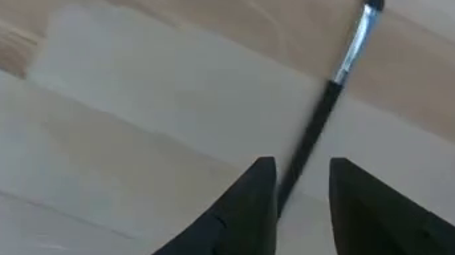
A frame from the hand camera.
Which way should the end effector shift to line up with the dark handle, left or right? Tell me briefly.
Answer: For the dark handle, it's right.
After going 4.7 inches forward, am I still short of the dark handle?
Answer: Nope
